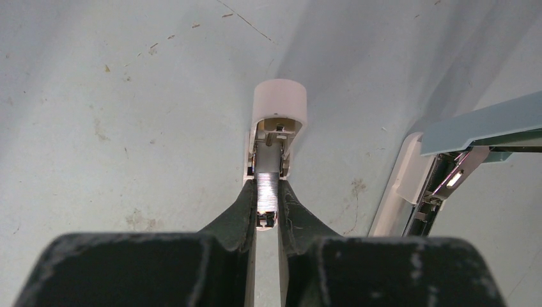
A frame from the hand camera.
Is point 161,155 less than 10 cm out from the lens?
no
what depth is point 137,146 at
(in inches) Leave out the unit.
6.7
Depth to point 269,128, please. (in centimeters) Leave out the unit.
11.4
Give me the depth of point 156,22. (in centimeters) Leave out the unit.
15.5
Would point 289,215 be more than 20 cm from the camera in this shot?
no
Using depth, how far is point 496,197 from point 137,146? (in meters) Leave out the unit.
0.256
